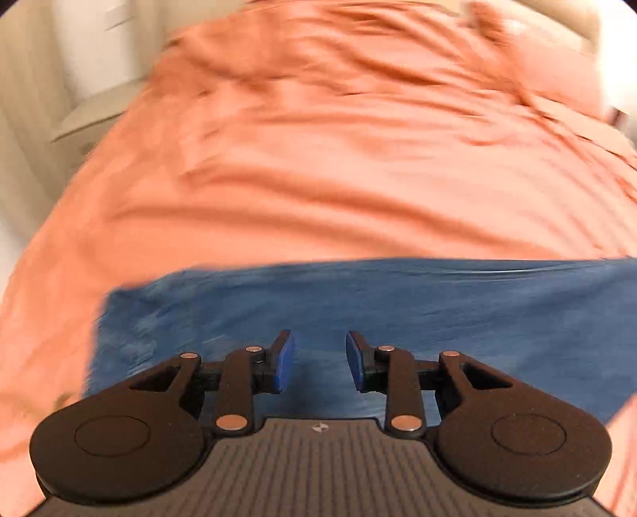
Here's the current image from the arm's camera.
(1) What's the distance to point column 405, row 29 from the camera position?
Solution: about 20.9 inches
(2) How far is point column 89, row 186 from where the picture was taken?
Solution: about 14.7 inches
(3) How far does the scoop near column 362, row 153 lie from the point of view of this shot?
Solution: I don't see the scoop anywhere in the frame.
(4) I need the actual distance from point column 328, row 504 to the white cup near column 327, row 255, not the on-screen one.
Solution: No white cup in view, so I can't say.
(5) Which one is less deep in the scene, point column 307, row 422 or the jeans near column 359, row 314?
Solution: point column 307, row 422
